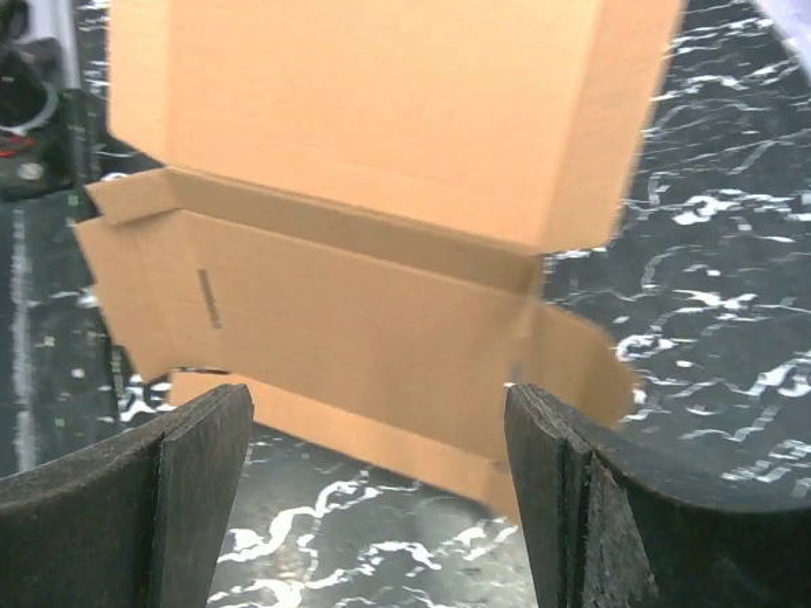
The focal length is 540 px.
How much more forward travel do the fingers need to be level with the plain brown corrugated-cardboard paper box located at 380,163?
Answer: About 0.121 m.
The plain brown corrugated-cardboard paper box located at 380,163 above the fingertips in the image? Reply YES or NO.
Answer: YES.
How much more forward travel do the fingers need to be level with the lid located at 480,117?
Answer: About 0.117 m.
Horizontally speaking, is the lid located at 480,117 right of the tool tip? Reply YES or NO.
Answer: YES
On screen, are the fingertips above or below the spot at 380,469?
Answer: Above.
